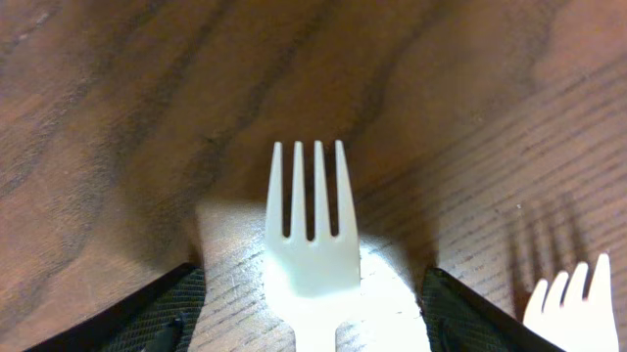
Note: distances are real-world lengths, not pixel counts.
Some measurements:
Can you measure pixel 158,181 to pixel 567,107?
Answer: Around 0.107 m.
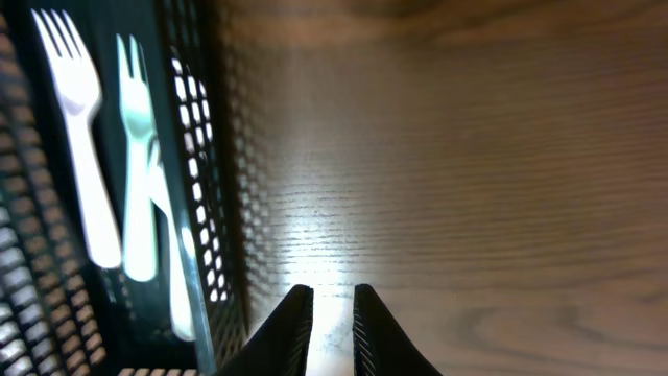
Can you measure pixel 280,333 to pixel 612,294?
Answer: Around 0.267 m.
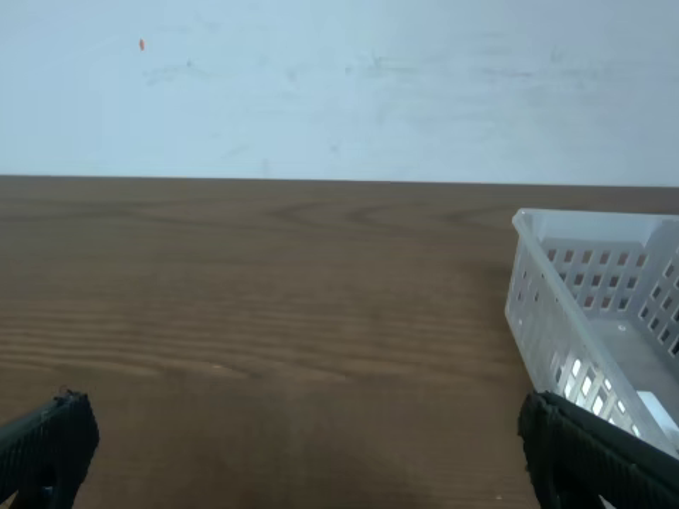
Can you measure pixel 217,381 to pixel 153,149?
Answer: Around 0.381 m.
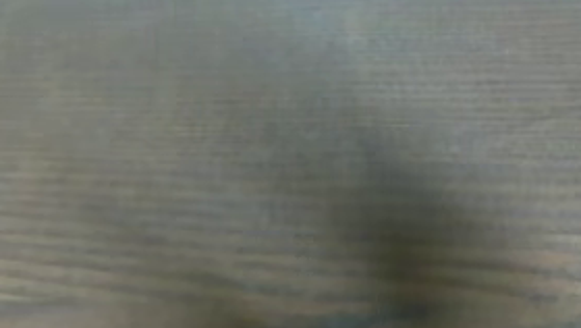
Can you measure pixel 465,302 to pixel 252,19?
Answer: Around 0.168 m.
